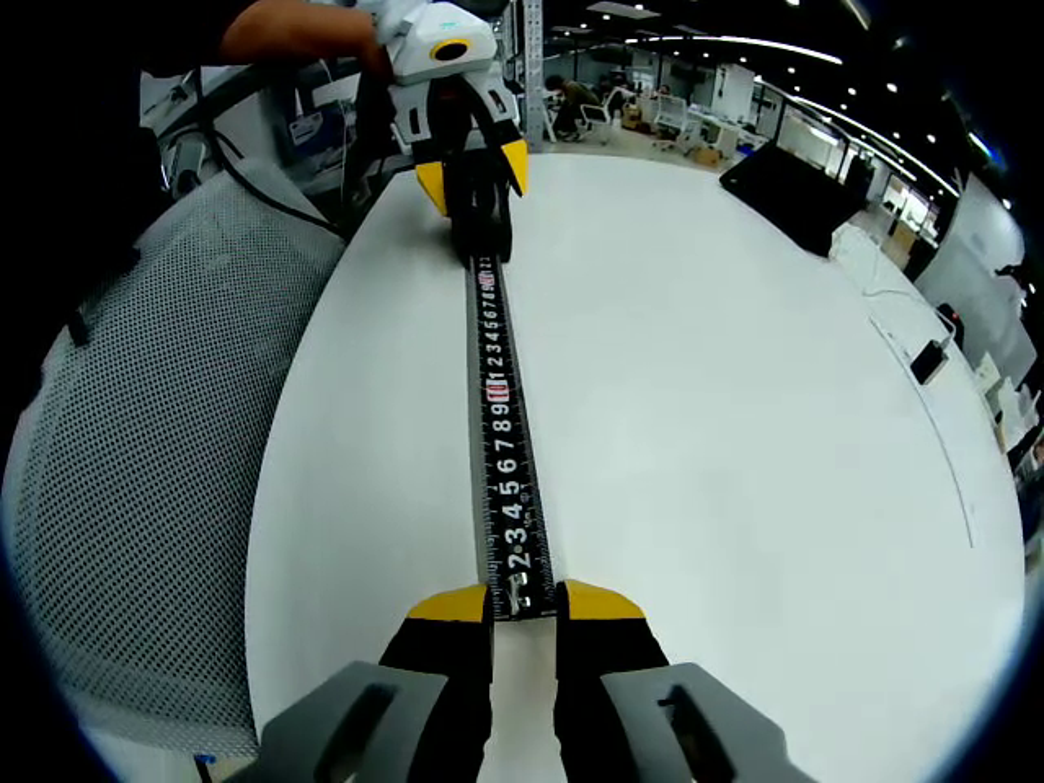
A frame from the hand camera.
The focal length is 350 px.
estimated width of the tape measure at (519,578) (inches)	1
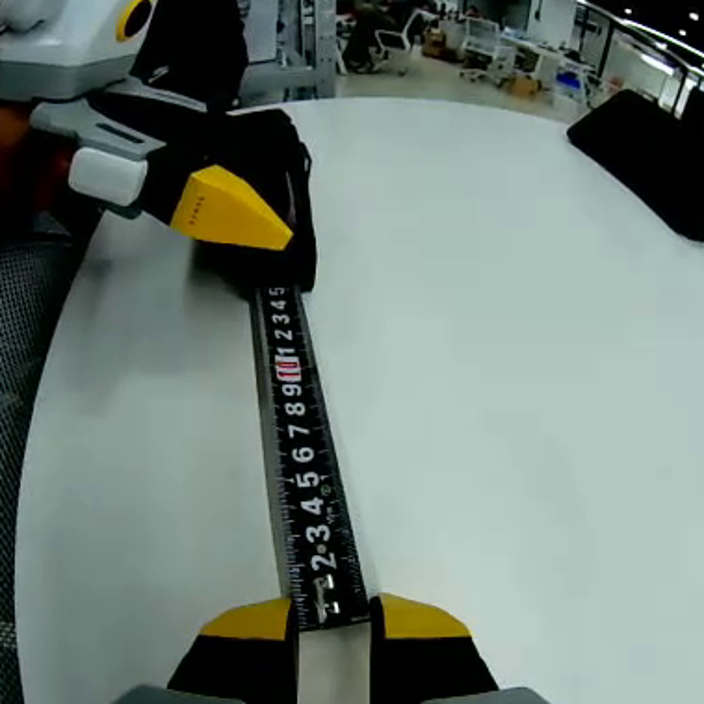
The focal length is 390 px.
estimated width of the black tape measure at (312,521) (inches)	1
